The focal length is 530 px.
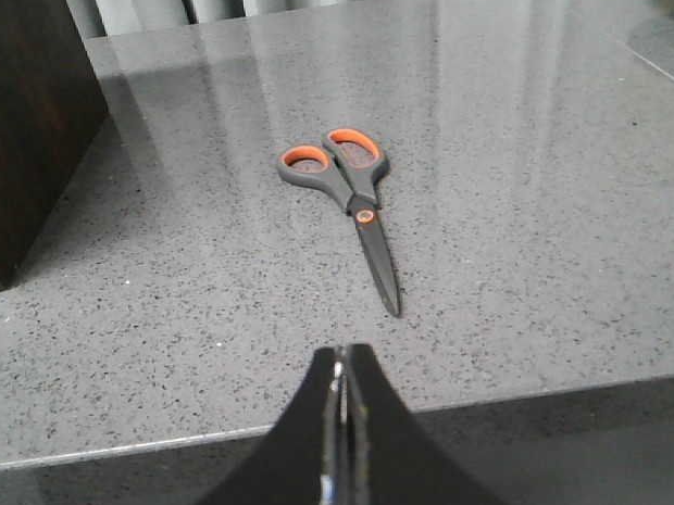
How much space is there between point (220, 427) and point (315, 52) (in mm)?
468

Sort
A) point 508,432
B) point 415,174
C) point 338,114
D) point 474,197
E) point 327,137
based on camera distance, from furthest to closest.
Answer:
1. point 338,114
2. point 327,137
3. point 415,174
4. point 474,197
5. point 508,432

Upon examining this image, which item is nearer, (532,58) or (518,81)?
(518,81)

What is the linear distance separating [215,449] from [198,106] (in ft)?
1.21

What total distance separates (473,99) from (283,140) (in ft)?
0.56

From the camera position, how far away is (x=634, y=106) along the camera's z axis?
1.379ft

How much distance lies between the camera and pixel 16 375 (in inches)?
11.00

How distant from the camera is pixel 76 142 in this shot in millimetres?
450

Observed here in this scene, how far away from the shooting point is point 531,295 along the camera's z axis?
280 millimetres

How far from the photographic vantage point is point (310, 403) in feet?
0.29

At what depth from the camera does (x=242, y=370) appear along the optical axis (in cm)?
26.5

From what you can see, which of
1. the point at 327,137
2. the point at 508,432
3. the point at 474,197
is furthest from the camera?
the point at 327,137

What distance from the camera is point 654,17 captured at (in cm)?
56.1

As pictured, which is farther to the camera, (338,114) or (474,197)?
(338,114)

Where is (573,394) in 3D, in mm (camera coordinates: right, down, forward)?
(105, 63, 239)

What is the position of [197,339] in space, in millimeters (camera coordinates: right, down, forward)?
(-74, 46, 285)

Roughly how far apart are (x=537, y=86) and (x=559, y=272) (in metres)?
0.24

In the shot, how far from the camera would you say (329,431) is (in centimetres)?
8.1

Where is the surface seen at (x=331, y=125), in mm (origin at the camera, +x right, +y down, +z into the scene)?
(-5, -110, 457)

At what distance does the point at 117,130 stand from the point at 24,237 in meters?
0.17

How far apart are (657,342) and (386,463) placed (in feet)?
0.75

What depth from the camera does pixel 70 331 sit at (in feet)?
0.98

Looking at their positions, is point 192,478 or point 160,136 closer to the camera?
point 192,478
